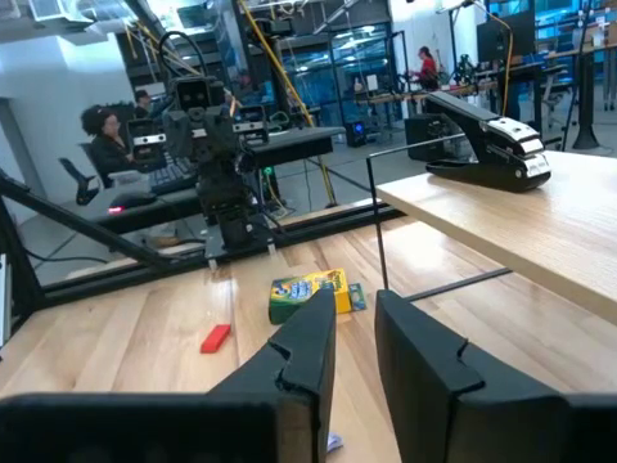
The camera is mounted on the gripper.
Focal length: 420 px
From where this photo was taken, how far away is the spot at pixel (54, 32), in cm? 451.1 cm
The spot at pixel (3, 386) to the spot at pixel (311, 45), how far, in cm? 460.7 cm
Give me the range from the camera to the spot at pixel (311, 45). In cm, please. 452.9 cm
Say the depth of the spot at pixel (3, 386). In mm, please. 497 mm
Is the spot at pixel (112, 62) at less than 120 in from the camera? Nope
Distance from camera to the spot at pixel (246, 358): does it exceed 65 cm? Nope
